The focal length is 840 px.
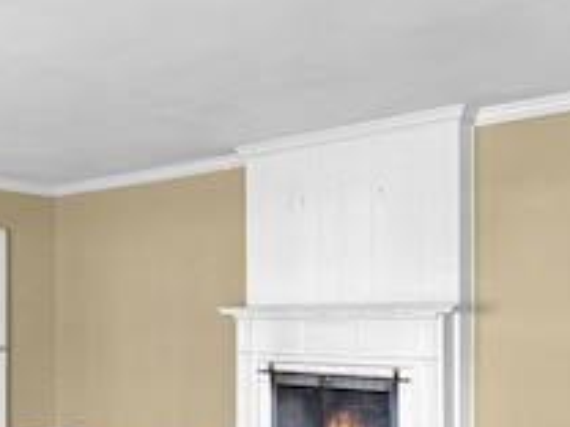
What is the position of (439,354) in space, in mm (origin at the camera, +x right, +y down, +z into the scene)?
(965, 918, 5532)

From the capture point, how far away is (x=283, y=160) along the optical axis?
6595 mm

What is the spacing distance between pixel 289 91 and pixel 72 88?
1.29 m

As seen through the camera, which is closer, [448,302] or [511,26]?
[511,26]

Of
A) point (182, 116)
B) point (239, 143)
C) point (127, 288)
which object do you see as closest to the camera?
point (182, 116)

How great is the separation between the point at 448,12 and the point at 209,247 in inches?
152

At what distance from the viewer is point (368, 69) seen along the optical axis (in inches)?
187

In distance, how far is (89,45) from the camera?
4.10 m

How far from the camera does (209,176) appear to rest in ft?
24.3

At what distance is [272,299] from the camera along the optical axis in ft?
21.5

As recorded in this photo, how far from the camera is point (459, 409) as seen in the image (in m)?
5.63

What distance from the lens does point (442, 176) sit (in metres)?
5.79

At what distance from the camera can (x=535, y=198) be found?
5.64 m

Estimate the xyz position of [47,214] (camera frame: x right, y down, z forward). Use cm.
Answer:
(-248, 1, 847)

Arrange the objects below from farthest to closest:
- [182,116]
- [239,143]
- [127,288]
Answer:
[127,288], [239,143], [182,116]

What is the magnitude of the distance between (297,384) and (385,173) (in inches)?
64.7

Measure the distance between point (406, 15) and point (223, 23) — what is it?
0.81 meters

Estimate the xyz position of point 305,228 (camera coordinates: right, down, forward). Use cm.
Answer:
(13, 12, 643)

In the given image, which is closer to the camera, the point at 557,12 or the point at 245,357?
the point at 557,12

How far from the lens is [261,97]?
5258 mm

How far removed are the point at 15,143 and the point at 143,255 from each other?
1895 mm

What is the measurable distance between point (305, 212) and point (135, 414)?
270 cm
